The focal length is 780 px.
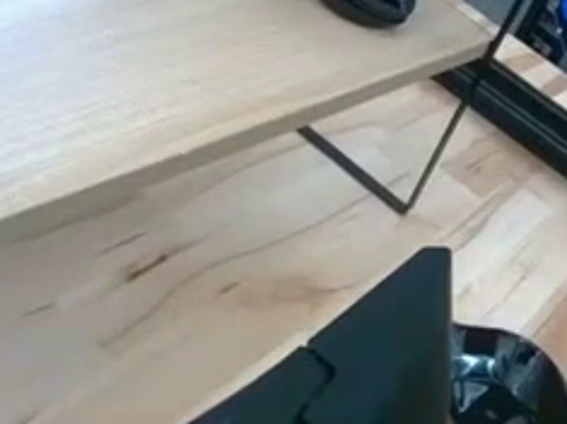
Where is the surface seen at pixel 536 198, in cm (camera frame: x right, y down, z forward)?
(20.4, -1.0, 61.2)

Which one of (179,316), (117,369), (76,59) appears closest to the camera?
(76,59)

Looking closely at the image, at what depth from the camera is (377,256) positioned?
0.508 meters

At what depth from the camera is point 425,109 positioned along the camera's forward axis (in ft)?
2.179

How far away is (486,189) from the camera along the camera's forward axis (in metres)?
0.600

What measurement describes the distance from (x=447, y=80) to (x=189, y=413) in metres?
0.421

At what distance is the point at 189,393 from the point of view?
40.0 centimetres

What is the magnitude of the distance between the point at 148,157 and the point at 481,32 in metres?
0.252

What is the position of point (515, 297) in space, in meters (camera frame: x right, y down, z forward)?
(0.156, 0.059, 0.517)

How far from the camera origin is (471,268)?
526 mm

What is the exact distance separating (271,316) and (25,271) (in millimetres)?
123

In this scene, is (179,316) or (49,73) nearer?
(49,73)

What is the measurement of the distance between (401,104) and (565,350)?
258mm

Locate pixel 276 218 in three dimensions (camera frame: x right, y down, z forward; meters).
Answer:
(-0.002, 0.003, 0.509)

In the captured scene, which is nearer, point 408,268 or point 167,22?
point 408,268

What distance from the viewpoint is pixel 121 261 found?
17.66 inches

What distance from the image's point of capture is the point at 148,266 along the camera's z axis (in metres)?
0.453

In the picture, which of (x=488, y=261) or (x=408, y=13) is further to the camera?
(x=488, y=261)

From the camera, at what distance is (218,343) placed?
42.6 centimetres

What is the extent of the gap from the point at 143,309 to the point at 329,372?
1.205 feet

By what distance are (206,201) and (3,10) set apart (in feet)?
0.657

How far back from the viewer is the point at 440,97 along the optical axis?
68.6cm

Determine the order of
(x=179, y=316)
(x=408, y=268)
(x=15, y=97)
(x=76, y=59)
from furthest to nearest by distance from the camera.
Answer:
(x=179, y=316)
(x=76, y=59)
(x=15, y=97)
(x=408, y=268)
